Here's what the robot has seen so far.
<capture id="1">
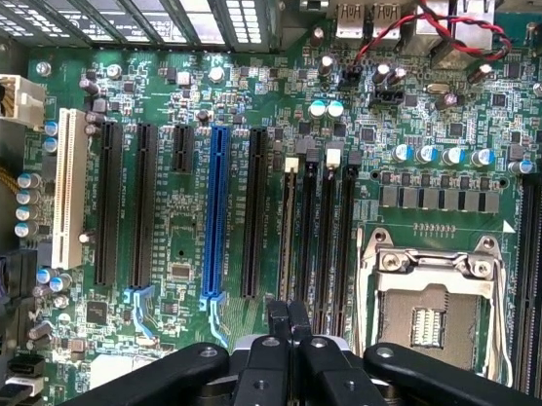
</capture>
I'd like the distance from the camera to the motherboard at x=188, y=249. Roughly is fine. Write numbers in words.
Twenty-one centimetres
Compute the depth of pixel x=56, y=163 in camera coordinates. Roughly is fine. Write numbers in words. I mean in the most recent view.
Twenty-one centimetres
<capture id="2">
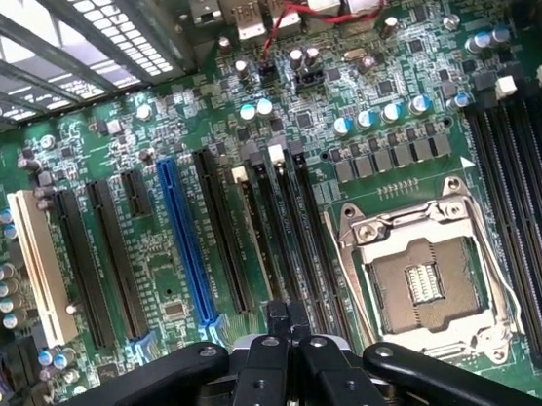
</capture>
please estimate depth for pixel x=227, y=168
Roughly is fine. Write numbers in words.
Twenty-one centimetres
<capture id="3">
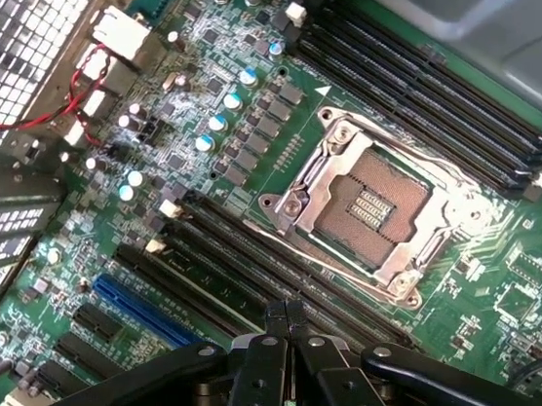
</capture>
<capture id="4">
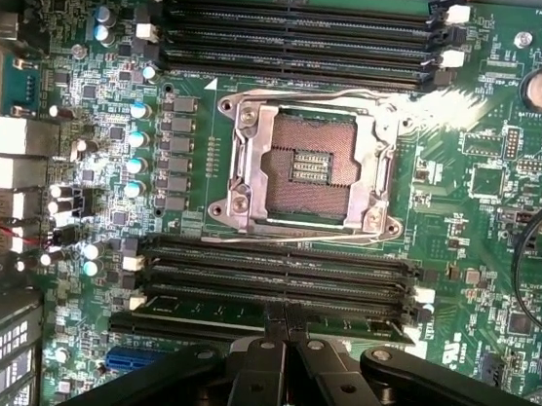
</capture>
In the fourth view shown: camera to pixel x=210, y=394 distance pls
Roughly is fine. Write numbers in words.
Ten centimetres
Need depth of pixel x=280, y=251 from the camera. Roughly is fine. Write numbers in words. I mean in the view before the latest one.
Twenty centimetres
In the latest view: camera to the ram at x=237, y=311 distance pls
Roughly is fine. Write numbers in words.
Nineteen centimetres
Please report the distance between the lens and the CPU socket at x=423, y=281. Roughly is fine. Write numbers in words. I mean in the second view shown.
Twenty-one centimetres
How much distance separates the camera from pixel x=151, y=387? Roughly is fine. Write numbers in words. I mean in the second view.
Nine centimetres
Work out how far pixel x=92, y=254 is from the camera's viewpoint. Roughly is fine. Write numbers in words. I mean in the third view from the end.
Twenty-one centimetres
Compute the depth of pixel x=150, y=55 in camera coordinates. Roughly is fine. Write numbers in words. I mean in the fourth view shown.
Eighteen centimetres
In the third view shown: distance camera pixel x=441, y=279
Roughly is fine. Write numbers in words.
Twenty-one centimetres
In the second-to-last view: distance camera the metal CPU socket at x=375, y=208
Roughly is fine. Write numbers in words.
Twenty centimetres
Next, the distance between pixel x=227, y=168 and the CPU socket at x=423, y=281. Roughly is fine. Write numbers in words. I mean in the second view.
Twelve centimetres
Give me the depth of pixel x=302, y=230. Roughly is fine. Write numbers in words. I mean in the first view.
Twenty-one centimetres
